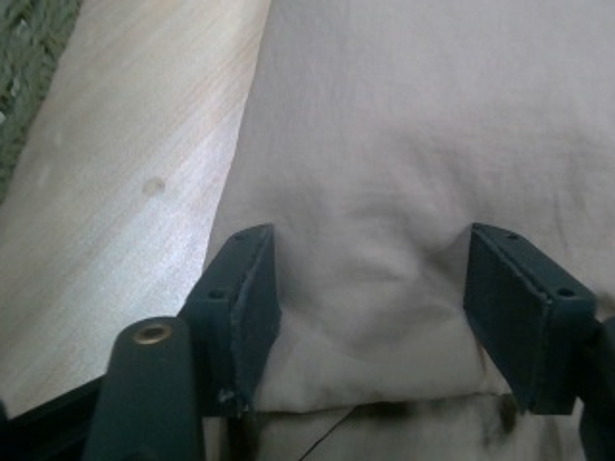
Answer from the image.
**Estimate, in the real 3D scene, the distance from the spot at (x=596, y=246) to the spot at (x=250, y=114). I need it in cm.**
10.5 centimetres.

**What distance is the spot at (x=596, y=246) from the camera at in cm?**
10.8 centimetres.

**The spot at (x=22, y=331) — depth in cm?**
10.9 centimetres.

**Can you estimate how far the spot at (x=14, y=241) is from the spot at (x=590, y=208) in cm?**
16.0 centimetres.

